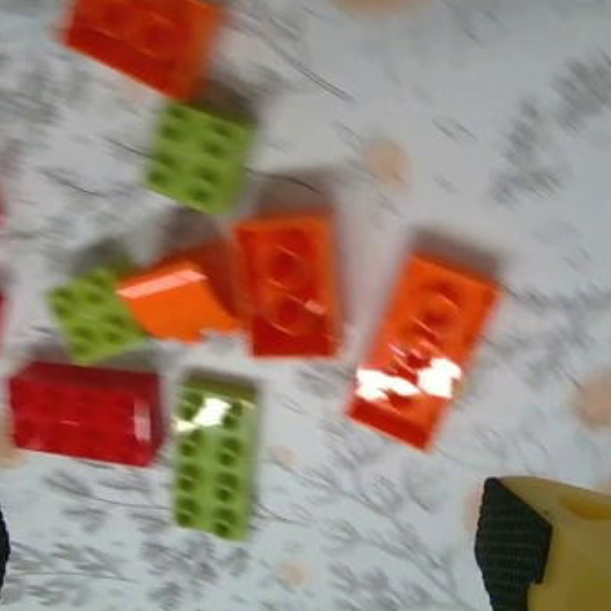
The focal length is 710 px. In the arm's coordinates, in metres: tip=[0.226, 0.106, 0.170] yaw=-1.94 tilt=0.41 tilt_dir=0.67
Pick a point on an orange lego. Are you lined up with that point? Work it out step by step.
Orange lego: at (153, 33)
Spot straight below the gripper: (400, 243)
Offset right in the image ≈ -0.077 m
Offset up in the image ≈ 0.069 m
Image right, in the arm's axes = (cos(yaw), sin(yaw)) = (cos(-1.94), sin(-1.94)) = (-0.361, -0.933)
Image up, in the arm's axes = (-sin(yaw), cos(yaw)) = (0.933, -0.361)
Move = offset right × image right + offset up × image up = -0.077 × (-0.361, -0.933) + 0.069 × (0.933, -0.361) = (0.092, 0.047) m
Goal = tip + move = (0.226, 0.106) + (0.092, 0.047) = (0.318, 0.153) m
Length of the move = √(0.092² + 0.047²) = 0.103 m
Lined up (within 0.02 m)? 0.103 ≥ 0.02, so no
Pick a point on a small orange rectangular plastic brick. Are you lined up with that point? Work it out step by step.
Small orange rectangular plastic brick: at (439, 310)
Spot straight below the gripper: (400, 243)
Offset right in the image ≈ 0.015 m
Offset up in the image ≈ -0.020 m
Image right, in the arm's axes = (cos(yaw), sin(yaw)) = (cos(-1.94), sin(-1.94)) = (-0.361, -0.933)
Image up, in the arm's axes = (-sin(yaw), cos(yaw)) = (0.933, -0.361)
Move = offset right × image right + offset up × image up = 0.015 × (-0.361, -0.933) + (-0.020) × (0.933, -0.361) = (-0.024, -0.007) m
Goal = tip + move = (0.226, 0.106) + (-0.024, -0.007) = (0.202, 0.099) m
Length of the move = √((-0.024)² + (-0.007)²) = 0.025 m
Lined up (within 0.02 m)? 0.025 ≥ 0.02, so no
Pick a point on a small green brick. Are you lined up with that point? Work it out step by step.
Small green brick: at (202, 147)
Spot straight below the gripper: (400, 243)
Offset right in the image ≈ -0.062 m
Offset up in the image ≈ 0.033 m
Image right, in the arm's axes = (cos(yaw), sin(yaw)) = (cos(-1.94), sin(-1.94)) = (-0.361, -0.933)
Image up, in the arm's axes = (-sin(yaw), cos(yaw)) = (0.933, -0.361)
Move = offset right × image right + offset up × image up = -0.062 × (-0.361, -0.933) + 0.033 × (0.933, -0.361) = (0.053, 0.046) m
Goal = tip + move = (0.226, 0.106) + (0.053, 0.046) = (0.279, 0.152) m
Length of the move = √(0.053² + 0.046²) = 0.070 m
Lined up (within 0.02 m)? 0.070 ≥ 0.02, so no
